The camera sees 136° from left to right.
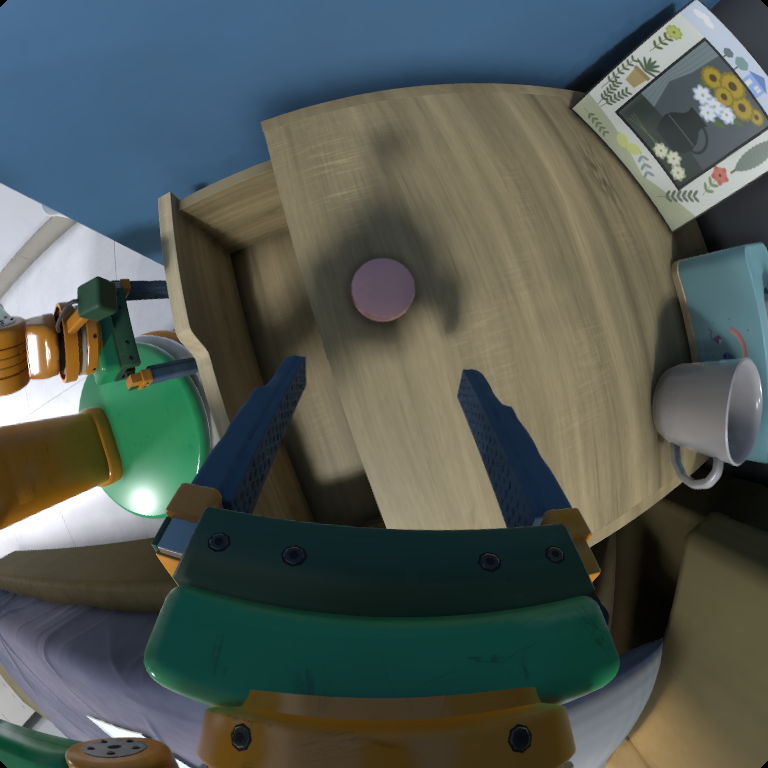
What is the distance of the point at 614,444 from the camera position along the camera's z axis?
0.24 m

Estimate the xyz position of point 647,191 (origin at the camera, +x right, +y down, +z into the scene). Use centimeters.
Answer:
(28.9, -21.1, 22.7)

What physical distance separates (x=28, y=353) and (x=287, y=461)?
12.54 inches

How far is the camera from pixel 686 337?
0.24 meters

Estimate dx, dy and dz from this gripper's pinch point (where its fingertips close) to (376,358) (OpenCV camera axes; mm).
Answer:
(-5, -14, 60)

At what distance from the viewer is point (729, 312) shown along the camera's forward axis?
0.18 m

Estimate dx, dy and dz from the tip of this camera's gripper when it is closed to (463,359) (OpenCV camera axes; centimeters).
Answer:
(5.8, -1.4, 6.3)

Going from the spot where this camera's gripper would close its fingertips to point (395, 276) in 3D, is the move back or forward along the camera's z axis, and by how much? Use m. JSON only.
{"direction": "forward", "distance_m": 0.030}

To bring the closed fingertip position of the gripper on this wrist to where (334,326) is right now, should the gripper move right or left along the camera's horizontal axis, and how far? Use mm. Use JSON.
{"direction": "left", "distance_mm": 35}

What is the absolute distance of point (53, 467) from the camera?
308 mm

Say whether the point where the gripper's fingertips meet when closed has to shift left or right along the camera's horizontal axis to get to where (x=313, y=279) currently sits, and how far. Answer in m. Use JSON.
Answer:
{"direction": "left", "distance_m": 0.051}

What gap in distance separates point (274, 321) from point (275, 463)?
0.18 m

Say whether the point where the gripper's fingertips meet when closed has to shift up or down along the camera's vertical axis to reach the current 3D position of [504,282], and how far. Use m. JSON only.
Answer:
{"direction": "up", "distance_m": 0.075}

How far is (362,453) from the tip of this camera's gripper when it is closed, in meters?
0.08

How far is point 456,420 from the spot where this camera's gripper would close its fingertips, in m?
0.09

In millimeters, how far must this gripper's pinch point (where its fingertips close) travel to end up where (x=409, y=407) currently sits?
68

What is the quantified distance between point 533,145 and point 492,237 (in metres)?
0.12

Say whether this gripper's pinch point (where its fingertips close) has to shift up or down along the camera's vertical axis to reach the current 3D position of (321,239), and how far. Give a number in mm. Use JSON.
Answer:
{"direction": "up", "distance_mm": 104}

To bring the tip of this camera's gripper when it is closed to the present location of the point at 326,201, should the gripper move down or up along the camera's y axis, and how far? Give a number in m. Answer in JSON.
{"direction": "up", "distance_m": 0.138}

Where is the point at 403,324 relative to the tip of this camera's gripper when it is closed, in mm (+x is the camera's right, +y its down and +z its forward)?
(14, -39, 60)
